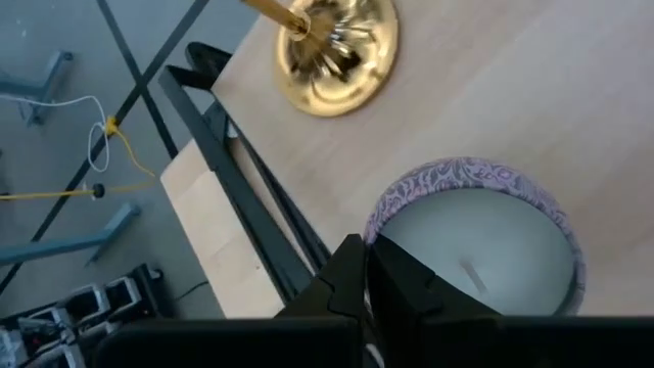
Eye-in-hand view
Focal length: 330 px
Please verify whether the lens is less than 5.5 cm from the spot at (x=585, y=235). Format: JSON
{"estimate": false}
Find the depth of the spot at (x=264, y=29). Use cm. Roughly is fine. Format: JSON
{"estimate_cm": 18}
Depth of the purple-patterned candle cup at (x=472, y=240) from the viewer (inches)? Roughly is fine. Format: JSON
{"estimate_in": 4}
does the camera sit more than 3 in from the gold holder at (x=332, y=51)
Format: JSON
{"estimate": true}
